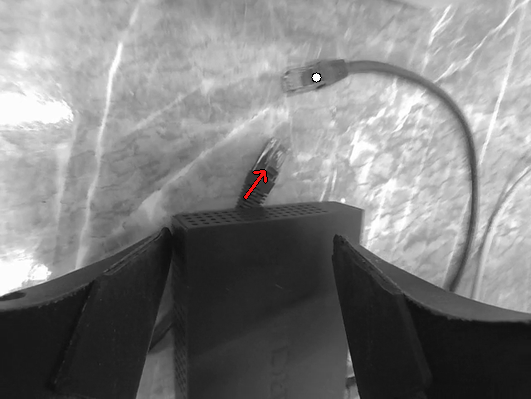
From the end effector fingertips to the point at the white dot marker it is 105 millimeters.
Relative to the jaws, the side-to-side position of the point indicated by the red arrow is 5 millimeters right.
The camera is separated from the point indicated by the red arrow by 174 millimeters.
